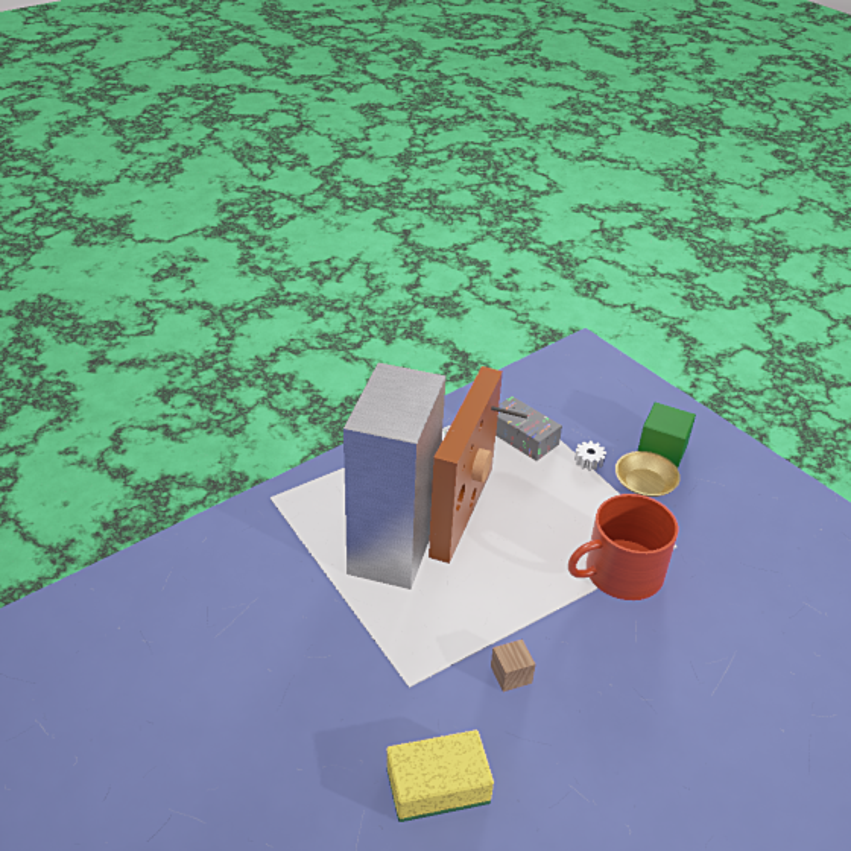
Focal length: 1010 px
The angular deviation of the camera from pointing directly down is 49°.
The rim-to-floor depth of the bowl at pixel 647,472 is 15 mm.
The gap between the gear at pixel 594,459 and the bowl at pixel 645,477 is 17 mm.
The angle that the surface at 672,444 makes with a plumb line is 1°.
